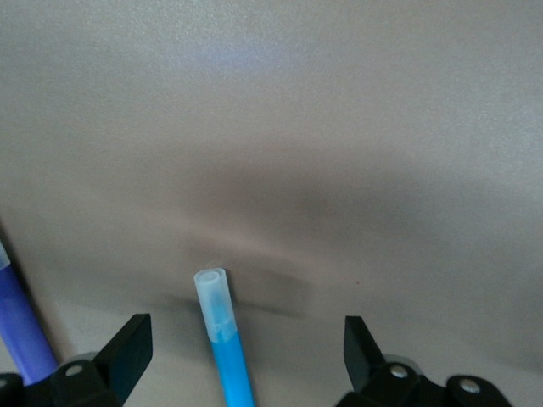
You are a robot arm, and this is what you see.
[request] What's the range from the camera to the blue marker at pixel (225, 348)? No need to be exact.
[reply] Approximately 7 inches
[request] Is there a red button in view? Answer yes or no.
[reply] No
